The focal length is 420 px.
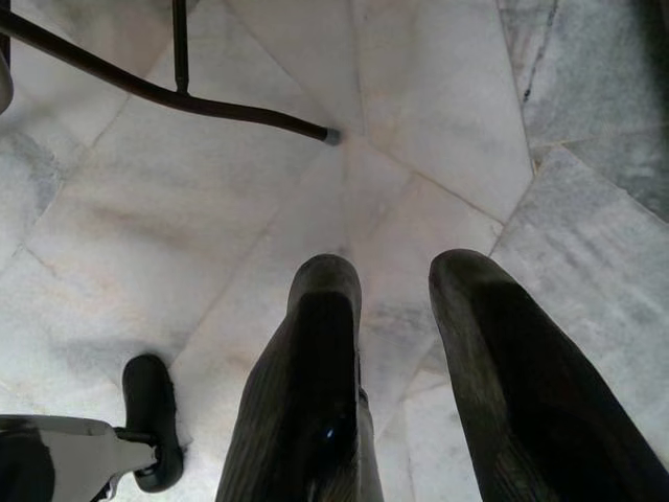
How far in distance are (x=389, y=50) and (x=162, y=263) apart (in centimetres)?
50.0

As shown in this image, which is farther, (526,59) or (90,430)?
(526,59)

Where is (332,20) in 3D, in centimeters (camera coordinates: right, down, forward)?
(-0.2, -38.0, 70.3)

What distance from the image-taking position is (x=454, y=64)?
0.691 meters

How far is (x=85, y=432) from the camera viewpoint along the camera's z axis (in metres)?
0.417

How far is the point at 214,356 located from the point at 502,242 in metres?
0.475

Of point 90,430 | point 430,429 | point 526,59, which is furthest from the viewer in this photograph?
point 526,59

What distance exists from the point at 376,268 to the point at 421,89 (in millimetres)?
300

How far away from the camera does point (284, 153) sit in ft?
2.214

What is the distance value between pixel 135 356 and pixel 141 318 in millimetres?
57

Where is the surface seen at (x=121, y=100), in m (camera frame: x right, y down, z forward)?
(-0.349, -0.242, 0.692)

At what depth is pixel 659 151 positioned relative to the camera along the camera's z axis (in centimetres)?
67.3

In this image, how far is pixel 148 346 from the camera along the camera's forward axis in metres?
0.646

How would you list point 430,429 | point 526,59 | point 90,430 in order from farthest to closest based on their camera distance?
point 526,59 > point 430,429 > point 90,430

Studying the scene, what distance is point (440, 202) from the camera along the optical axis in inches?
26.16

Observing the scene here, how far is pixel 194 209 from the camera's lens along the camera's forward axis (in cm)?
66.8

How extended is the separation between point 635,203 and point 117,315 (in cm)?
82.7

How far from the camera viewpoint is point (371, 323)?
0.644m

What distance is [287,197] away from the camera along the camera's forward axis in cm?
66.7

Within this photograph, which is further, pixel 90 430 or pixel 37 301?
pixel 37 301

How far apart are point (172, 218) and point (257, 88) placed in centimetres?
25.0

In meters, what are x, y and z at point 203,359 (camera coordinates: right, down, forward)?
(-0.198, 0.167, 0.641)

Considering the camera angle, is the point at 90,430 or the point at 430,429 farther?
the point at 430,429
